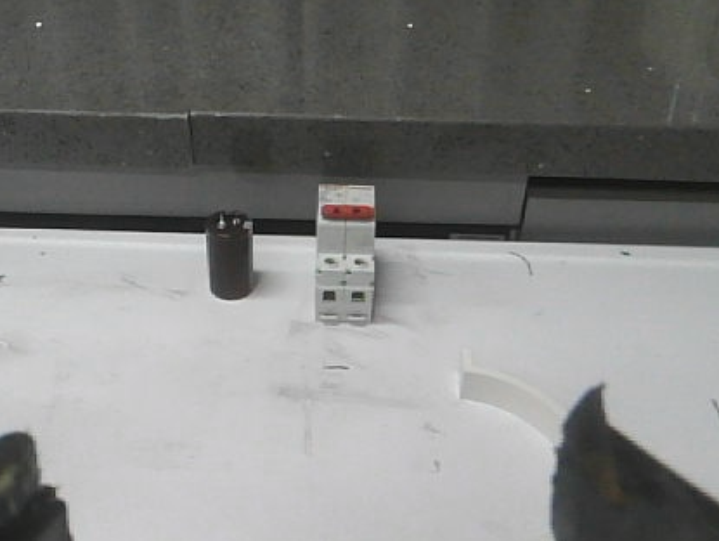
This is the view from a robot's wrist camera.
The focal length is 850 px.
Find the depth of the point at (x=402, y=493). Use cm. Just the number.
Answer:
43.3
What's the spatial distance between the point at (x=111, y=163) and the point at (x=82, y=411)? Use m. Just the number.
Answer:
0.185
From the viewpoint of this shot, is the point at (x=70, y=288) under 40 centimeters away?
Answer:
no
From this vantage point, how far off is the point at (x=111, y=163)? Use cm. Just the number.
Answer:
56.9
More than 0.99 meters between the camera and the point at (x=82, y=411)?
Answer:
no
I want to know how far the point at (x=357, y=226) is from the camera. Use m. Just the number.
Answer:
0.506
